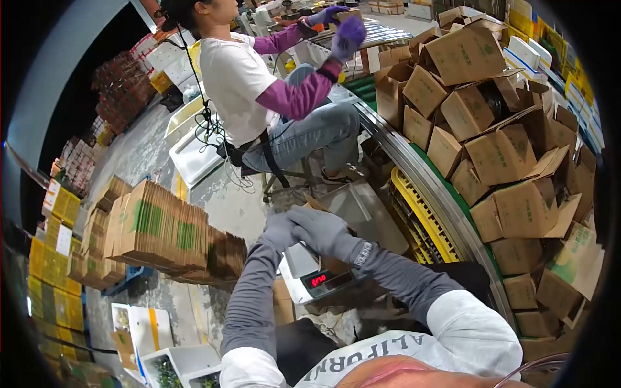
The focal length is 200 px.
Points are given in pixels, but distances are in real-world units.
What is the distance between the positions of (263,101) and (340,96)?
35.4 centimetres

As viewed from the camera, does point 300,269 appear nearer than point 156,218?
No

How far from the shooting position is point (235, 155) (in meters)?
0.761

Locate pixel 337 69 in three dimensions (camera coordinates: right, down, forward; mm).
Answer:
(88, -367, 471)

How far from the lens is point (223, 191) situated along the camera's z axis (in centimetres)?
115.1

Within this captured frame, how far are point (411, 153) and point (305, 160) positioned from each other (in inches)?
24.75

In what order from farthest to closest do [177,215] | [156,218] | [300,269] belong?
1. [300,269]
2. [177,215]
3. [156,218]

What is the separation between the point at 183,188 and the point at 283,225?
1224 millimetres

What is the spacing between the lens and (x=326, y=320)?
2.296 feet

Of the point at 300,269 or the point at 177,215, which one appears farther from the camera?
the point at 300,269

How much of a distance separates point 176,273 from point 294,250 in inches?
19.40

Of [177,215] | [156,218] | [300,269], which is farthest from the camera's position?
[300,269]

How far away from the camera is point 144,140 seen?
206.3 cm

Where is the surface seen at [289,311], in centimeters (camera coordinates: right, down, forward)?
(-7.2, 47.1, 74.5)

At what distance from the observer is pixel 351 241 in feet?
1.281

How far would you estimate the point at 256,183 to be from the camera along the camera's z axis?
1.094 metres

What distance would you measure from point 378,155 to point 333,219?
60.1 cm

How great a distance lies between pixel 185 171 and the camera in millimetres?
1216

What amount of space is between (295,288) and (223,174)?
2.862 ft

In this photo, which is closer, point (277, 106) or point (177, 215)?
point (277, 106)

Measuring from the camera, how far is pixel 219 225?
1058 mm

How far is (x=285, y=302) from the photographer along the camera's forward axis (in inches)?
29.74

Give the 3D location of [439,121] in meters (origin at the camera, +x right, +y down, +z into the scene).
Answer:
(0.334, -0.194, 0.390)
